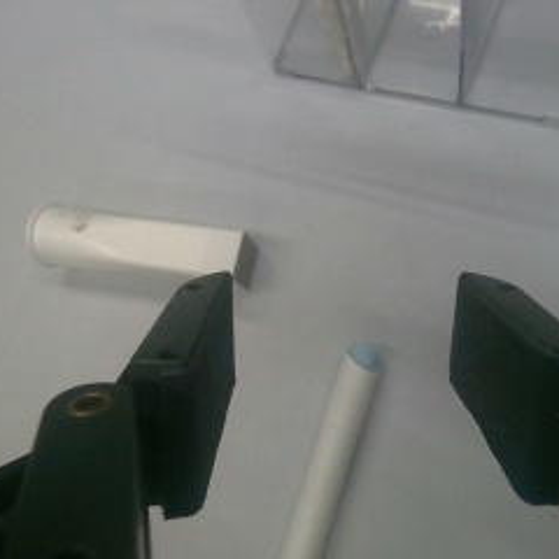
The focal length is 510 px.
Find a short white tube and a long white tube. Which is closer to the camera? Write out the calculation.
Short white tube: pixel (138, 248), depth ≈ 18.4 cm
Long white tube: pixel (334, 448), depth ≈ 16.3 cm
Comparison: 16.3 < 18.4
Closer to the camera: long white tube
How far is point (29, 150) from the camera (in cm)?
24.5
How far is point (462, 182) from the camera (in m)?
0.18
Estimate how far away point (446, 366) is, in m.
0.17
